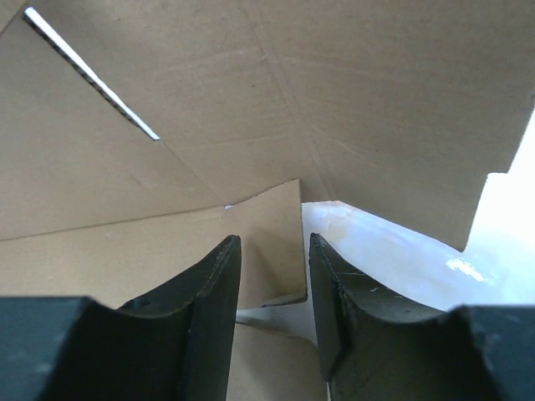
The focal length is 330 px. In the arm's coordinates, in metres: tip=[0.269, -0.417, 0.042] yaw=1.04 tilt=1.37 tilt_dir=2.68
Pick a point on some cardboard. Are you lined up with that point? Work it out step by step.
Cardboard: pixel (435, 110)
Spot straight below the gripper: (278, 247)
Gap right in the image ≈ 0.066 m
Gap up in the image ≈ 0.012 m
Image right, in the arm's axes = (cos(yaw), sin(yaw)) = (cos(1.04), sin(1.04)) = (0.506, 0.862)
Image up, in the arm's axes = (-sin(yaw), cos(yaw)) = (-0.862, 0.506)
Move = gap right · image right + gap up · image up = 0.066 · (0.506, 0.862) + 0.012 · (-0.862, 0.506) = (0.023, 0.063) m
Target = tip + move = (0.269, -0.417) + (0.023, 0.063) = (0.292, -0.354) m
Distance to move = √(0.023² + 0.063²) = 0.067 m
Lined up (within 0.02 m)? 0.067 ≥ 0.02, so no
